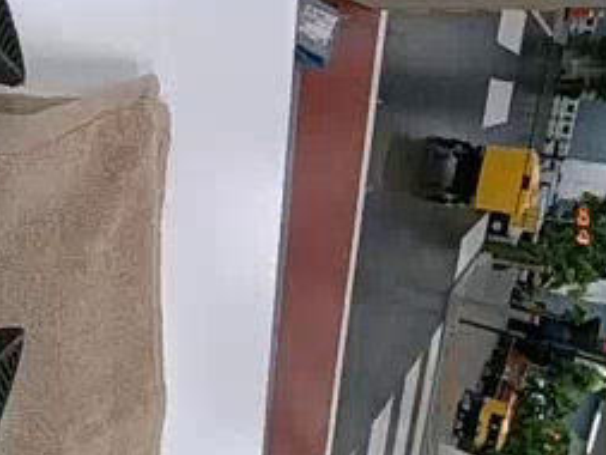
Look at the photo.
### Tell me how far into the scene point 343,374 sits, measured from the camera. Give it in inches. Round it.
142 inches

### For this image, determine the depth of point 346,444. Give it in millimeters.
4027 millimeters

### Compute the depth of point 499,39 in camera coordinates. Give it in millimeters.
6318 millimeters

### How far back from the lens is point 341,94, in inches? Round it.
102 inches

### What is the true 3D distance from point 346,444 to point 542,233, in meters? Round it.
6.26 meters

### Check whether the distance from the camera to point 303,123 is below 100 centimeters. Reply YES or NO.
NO

